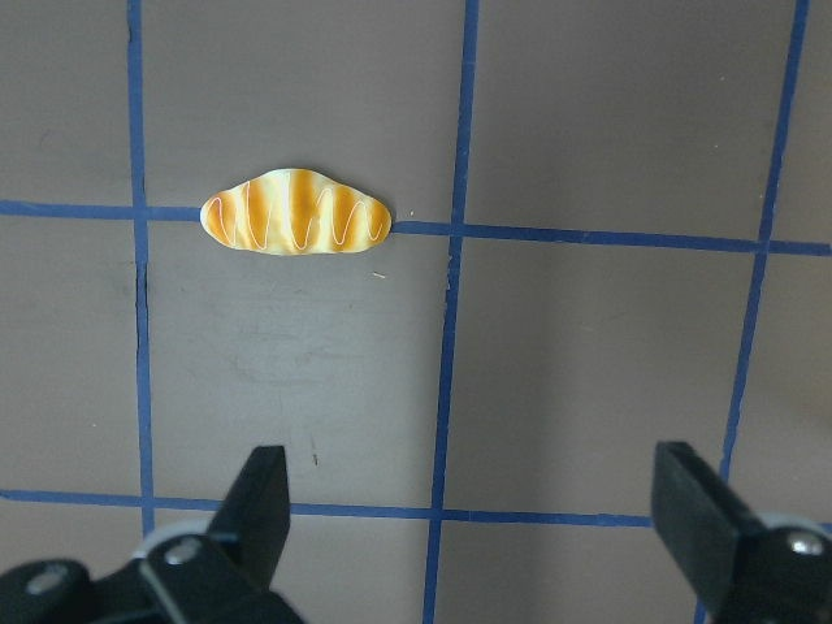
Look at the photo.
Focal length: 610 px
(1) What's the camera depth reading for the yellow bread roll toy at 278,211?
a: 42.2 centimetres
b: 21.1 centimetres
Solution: a
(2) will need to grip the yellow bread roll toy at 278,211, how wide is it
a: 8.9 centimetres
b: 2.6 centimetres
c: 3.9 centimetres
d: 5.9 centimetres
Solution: d
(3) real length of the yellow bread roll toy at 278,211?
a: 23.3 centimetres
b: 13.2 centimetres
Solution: b
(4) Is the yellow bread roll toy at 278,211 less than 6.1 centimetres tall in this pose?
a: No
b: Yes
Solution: b
